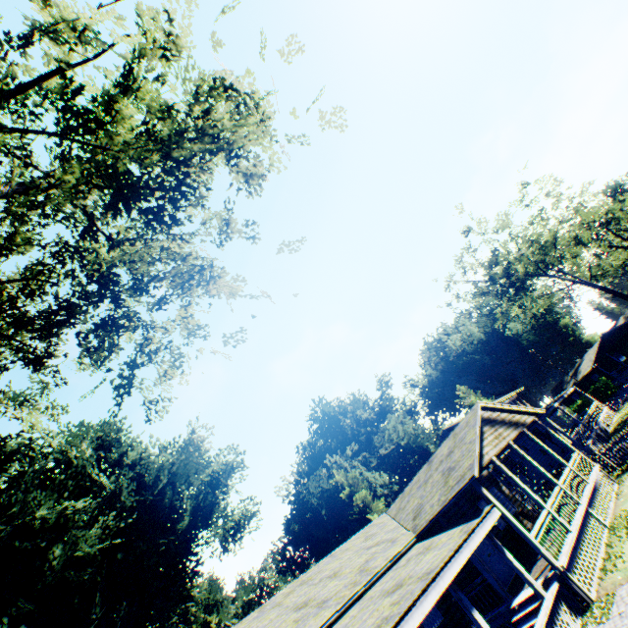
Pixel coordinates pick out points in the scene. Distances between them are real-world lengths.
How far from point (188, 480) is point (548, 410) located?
37.9 m

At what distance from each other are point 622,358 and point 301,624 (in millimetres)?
79599

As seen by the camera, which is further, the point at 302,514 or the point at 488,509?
the point at 302,514

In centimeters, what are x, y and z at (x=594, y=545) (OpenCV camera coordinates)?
(1163, 959, 1303)

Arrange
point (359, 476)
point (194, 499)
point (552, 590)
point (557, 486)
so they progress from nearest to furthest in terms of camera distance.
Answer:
point (552, 590) < point (557, 486) < point (194, 499) < point (359, 476)

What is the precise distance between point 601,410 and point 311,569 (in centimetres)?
3507

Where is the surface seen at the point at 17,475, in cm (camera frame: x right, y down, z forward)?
(-3007, 1635, 3181)

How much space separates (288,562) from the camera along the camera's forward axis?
4628 cm

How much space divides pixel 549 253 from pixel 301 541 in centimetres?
4793

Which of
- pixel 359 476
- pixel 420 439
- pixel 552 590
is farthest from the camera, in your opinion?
pixel 420 439

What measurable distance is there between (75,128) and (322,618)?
551 inches

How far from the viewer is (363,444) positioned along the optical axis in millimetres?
49312

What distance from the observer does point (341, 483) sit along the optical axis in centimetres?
3906

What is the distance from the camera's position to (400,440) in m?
44.6

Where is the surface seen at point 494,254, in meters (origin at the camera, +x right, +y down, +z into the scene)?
(19.30, -6.36, 33.66)

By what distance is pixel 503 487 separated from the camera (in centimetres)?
2059

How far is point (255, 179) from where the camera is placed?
834cm

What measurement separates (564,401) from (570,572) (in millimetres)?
64068

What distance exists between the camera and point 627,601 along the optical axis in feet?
28.5

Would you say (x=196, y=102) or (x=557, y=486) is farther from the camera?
(x=557, y=486)

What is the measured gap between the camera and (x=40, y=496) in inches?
1072

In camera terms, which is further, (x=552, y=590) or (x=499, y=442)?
(x=499, y=442)

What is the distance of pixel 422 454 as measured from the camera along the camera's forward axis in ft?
156
